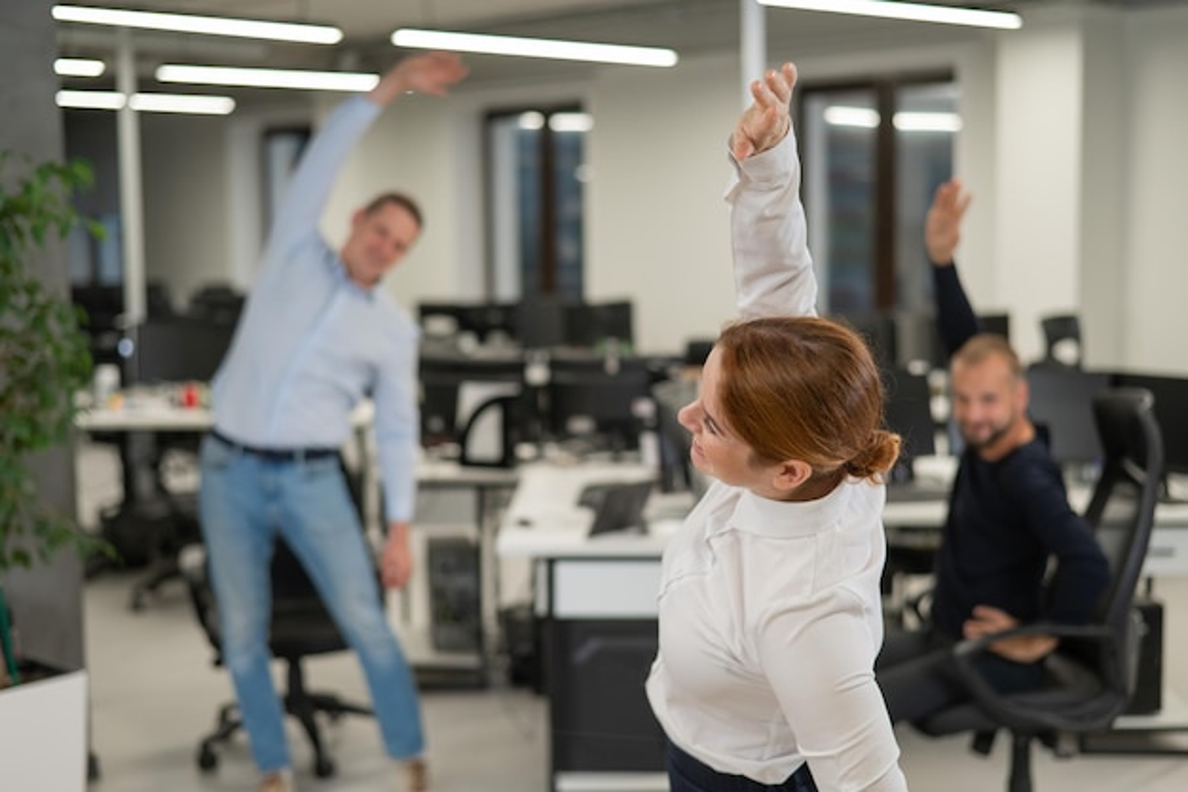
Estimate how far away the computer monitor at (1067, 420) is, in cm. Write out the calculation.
Endpoints: (1065, 367), (1065, 464)
Real span: about 33.8 cm
Span in pixels = 464 - 367 = 97 px
Focal length: about 1530 px
Distance = focal length * real span / span in pixels = 1530 * 33.8 / 97 = 533.1 cm
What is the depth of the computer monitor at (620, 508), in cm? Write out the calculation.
Endpoints: (577, 501), (648, 501)
Real span: about 18.9 cm
Span in pixels = 648 - 577 = 71 px
Distance = focal length * real span / span in pixels = 1530 * 18.9 / 71 = 407.3 cm
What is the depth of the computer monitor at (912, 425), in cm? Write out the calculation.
Endpoints: (898, 367), (910, 481)
Real span: about 36.3 cm
Span in pixels = sqrt((910 - 898)^2 + (481 - 367)^2) = 115 px
Distance = focal length * real span / span in pixels = 1530 * 36.3 / 115 = 482.9 cm
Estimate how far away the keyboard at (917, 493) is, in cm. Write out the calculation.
Endpoints: (886, 493), (949, 490)
Real span: about 18.9 cm
Span in pixels = sqrt((949 - 886)^2 + (493 - 490)^2) = 63 px
Distance = focal length * real span / span in pixels = 1530 * 18.9 / 63 = 459.0 cm
